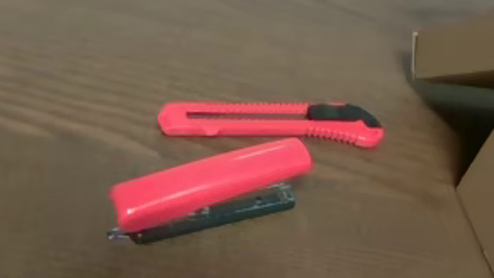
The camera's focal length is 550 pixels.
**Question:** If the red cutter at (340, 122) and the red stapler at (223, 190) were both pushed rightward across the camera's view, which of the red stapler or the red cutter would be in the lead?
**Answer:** the red cutter

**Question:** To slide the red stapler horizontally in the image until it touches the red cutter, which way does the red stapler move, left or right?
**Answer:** right

